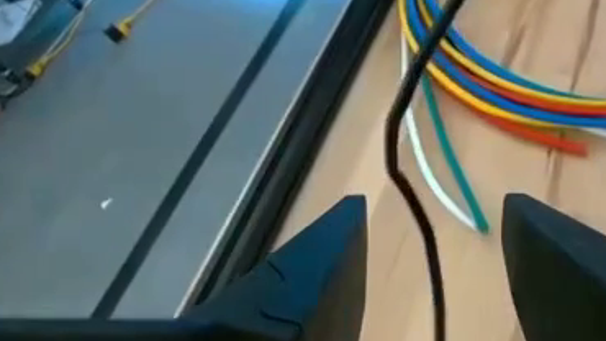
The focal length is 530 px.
1. Of the surface at (x=105, y=31) and the surface at (x=149, y=100), which lies nearer to the camera?
the surface at (x=149, y=100)
2. If I'm looking through this camera, how far away is the surface at (x=503, y=177)? Round it. Don't use digits.
twenty-six centimetres
3. I'd like to know how much farther the surface at (x=48, y=66) is than the surface at (x=113, y=168) from where the camera is. Round it. Don't use digits.
seventy-five centimetres
